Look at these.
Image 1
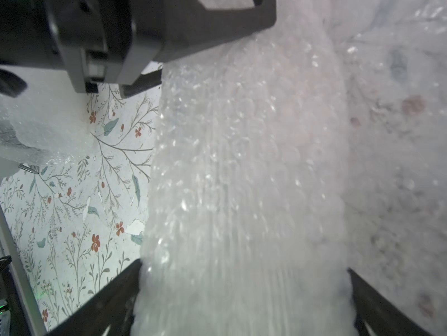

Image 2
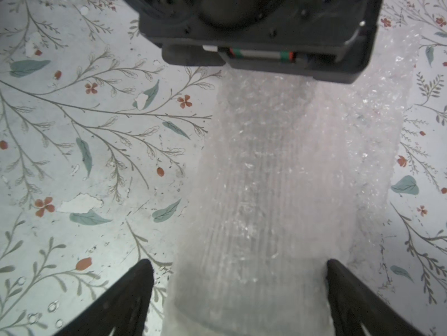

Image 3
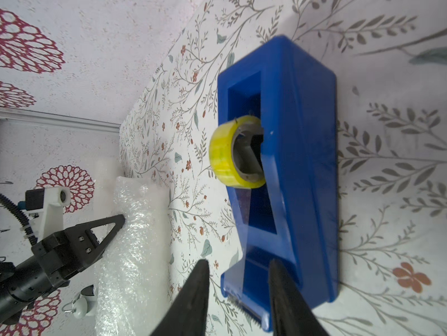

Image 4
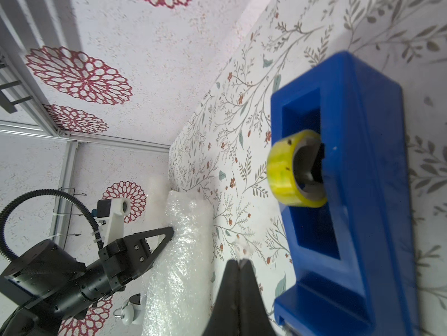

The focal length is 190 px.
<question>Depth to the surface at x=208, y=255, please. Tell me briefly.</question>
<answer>Maybe 35.7 centimetres.</answer>
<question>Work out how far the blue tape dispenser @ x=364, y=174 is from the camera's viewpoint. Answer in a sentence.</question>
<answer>I'd estimate 8.9 centimetres.</answer>
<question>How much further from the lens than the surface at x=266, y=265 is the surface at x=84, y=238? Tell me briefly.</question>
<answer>Something like 52.4 centimetres.</answer>
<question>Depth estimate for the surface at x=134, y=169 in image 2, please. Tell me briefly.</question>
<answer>17.4 centimetres, roughly.</answer>
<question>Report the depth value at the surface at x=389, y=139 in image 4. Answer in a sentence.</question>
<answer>The depth is 9.9 centimetres.</answer>
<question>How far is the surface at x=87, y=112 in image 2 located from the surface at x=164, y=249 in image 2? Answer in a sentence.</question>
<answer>That's roughly 13.7 centimetres.</answer>
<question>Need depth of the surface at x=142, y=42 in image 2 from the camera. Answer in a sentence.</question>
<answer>It's roughly 20.5 centimetres from the lens.</answer>
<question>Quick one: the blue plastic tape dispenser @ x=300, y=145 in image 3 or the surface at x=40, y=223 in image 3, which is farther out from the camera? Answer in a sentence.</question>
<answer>The more distant is the surface at x=40, y=223 in image 3.</answer>
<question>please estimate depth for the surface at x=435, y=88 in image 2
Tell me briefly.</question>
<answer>Estimated at 21.2 centimetres.</answer>
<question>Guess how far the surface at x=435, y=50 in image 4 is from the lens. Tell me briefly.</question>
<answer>10.1 centimetres, roughly.</answer>
